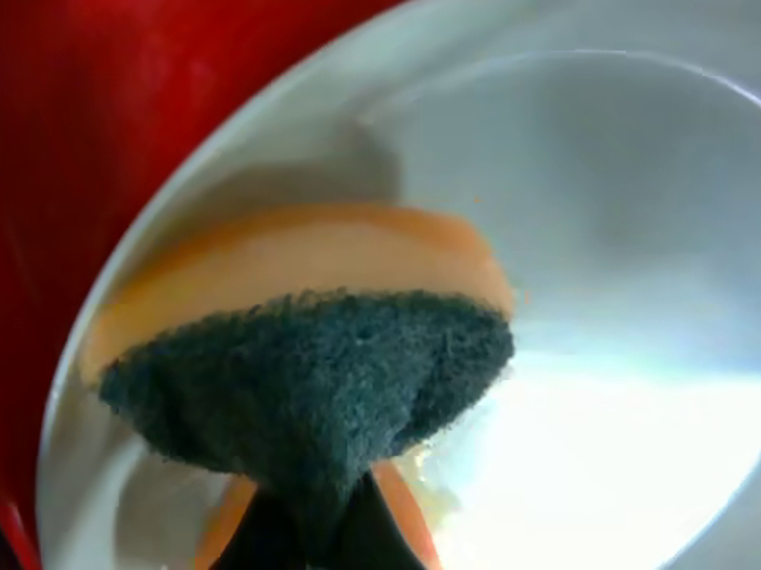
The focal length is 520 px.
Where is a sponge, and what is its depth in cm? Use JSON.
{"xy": [302, 342], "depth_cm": 7.3}
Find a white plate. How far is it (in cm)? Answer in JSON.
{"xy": [601, 124], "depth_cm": 9.4}
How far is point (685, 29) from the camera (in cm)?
8.6
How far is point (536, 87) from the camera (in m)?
0.091
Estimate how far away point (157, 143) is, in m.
0.082
